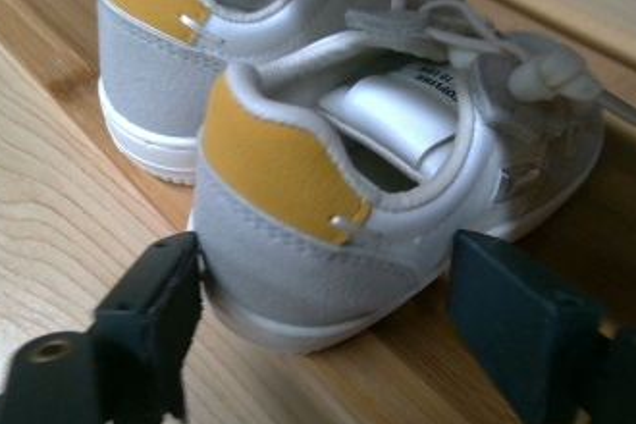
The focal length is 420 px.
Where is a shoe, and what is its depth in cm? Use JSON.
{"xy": [170, 39], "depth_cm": 11.5}
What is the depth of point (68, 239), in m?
0.146
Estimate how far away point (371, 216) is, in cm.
8.0
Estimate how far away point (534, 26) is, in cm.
21.2
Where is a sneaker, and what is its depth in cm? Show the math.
Location: (415, 132)
Endpoints: (324, 42), (448, 250)
Apparent size = √((448 − 324)² + (250 − 42)²) = 242 px
Real size ≈ 5.4 cm
Distance from the camera = focal length × real size / apparent size = 420 × 5.4 / 242 = 9.4 cm
